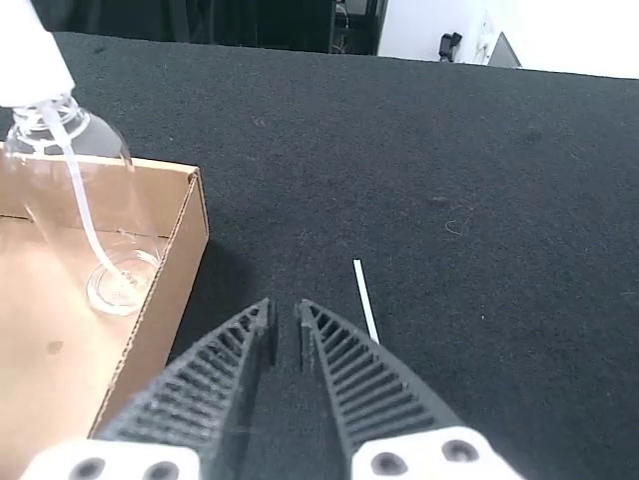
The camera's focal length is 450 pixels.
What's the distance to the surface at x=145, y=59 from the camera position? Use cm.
The camera is separated from the surface at x=145, y=59 by 41.4 centimeters.
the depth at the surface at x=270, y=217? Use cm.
Seen from the camera, the surface at x=270, y=217 lies at a depth of 29.7 centimeters.
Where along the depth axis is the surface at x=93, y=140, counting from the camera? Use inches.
Measured from the camera, the surface at x=93, y=140 is 6.5 inches away.
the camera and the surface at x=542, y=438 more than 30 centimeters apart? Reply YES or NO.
NO.
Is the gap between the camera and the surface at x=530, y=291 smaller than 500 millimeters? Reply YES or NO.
YES.
